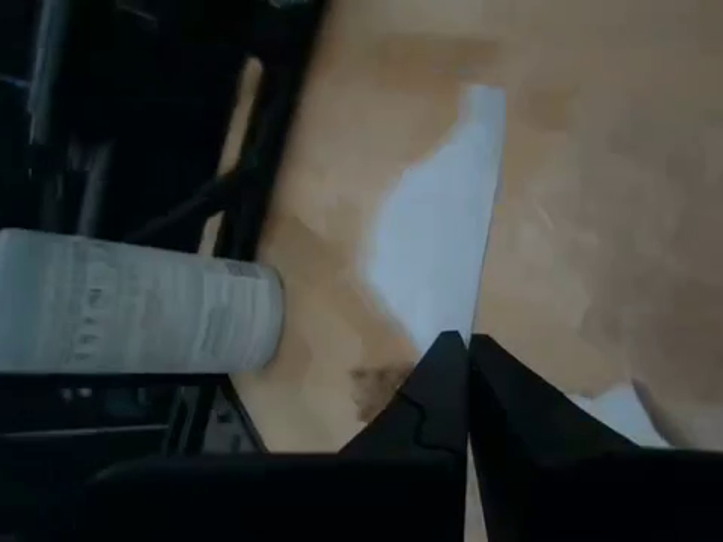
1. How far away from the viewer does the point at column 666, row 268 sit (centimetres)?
18.9 cm.
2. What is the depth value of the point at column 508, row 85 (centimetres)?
27.5 cm.
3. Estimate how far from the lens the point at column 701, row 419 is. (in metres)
0.172 m.
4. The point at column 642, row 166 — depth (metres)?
0.202 m.
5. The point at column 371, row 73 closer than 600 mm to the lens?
Yes.
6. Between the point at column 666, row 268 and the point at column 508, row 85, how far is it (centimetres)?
14.3 cm.
